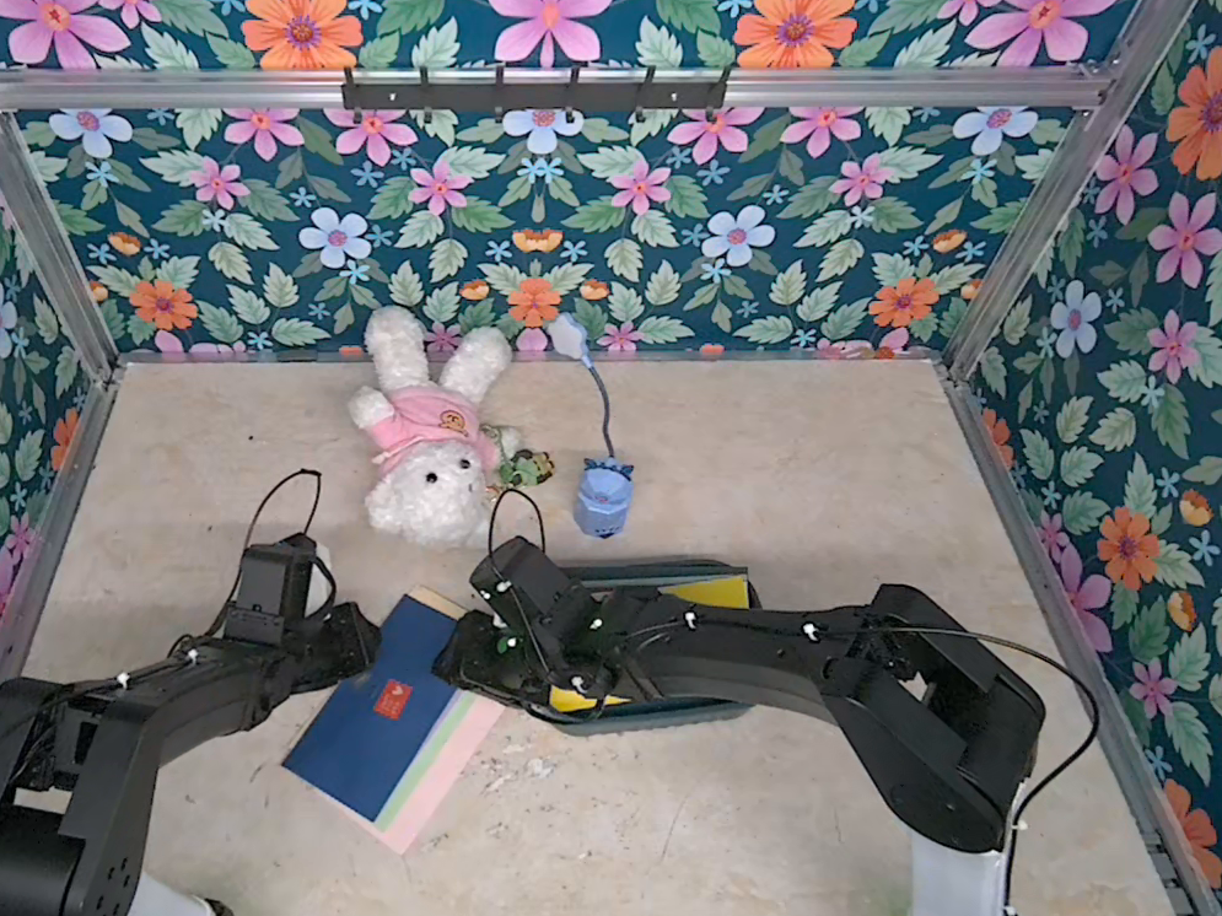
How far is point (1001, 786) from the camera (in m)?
0.492
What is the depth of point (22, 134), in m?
1.003
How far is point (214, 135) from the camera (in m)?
1.002
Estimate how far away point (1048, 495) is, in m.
1.091
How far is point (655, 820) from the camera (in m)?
0.852
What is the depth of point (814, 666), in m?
0.531
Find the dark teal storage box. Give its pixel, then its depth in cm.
(649, 582), 92.3 cm
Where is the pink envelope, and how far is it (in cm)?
(480, 715), 91.0 cm
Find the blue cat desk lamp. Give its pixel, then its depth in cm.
(604, 491), 98.6 cm
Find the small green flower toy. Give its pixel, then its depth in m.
(532, 469), 1.085 m
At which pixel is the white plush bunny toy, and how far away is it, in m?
(434, 454), 0.990 m
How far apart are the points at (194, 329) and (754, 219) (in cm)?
75.0
